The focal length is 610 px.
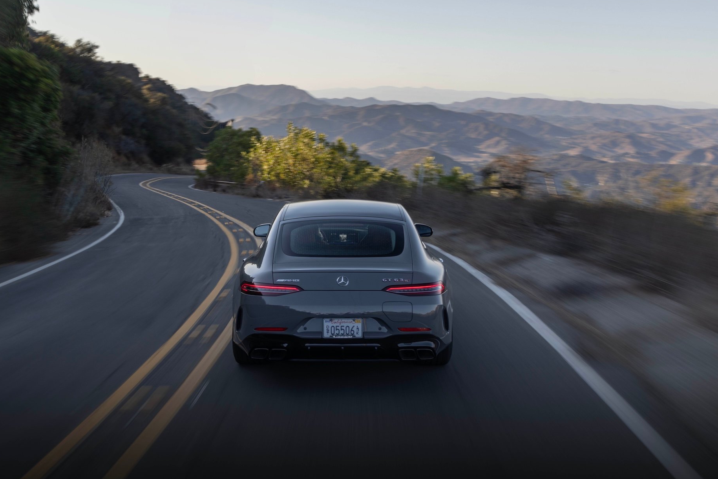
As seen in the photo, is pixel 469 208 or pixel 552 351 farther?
pixel 469 208

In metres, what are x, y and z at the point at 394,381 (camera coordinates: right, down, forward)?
(0.29, 1.16, 5.00)

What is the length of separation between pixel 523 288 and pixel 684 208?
330cm

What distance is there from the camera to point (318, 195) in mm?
26630

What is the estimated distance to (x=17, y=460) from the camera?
3.57 metres

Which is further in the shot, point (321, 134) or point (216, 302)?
point (321, 134)

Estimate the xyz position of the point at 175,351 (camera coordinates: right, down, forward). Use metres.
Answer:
(-1.74, 1.06, 5.79)

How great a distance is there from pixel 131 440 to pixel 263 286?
1.45 m

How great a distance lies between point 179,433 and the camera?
156 inches

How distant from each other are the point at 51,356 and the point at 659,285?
6.90 m

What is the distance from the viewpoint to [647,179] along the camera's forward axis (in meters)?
10.3

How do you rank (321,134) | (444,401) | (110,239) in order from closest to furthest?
(444,401) → (110,239) → (321,134)

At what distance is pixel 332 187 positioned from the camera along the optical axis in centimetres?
2621

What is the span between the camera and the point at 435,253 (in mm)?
12007

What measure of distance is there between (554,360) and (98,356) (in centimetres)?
419

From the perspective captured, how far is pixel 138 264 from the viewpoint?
1145 centimetres

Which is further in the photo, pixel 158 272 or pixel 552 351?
pixel 158 272

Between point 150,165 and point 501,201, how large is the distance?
226 feet

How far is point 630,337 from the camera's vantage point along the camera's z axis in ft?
20.0

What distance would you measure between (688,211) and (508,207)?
440 centimetres

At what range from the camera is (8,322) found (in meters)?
7.11

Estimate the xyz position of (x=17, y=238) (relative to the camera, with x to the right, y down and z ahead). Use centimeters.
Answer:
(-708, -3, 1262)

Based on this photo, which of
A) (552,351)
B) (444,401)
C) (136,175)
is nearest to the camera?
(444,401)
